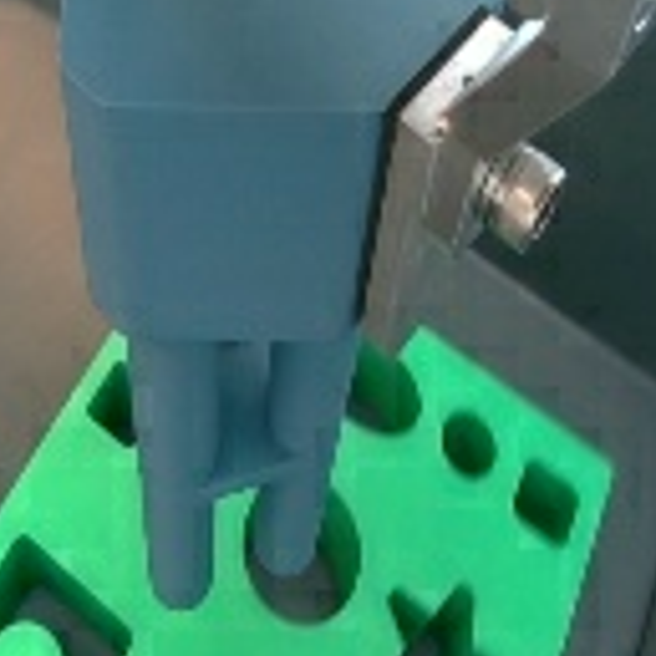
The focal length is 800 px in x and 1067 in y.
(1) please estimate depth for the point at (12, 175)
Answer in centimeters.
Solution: 46 cm from the camera.
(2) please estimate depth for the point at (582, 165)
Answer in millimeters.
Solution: Maybe 445 mm.
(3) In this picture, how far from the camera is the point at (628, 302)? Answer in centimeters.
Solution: Roughly 47 cm.
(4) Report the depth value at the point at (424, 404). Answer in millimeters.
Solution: Close to 394 mm.
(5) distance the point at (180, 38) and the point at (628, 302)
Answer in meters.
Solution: About 0.41 m apart.
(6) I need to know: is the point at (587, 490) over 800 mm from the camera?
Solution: no
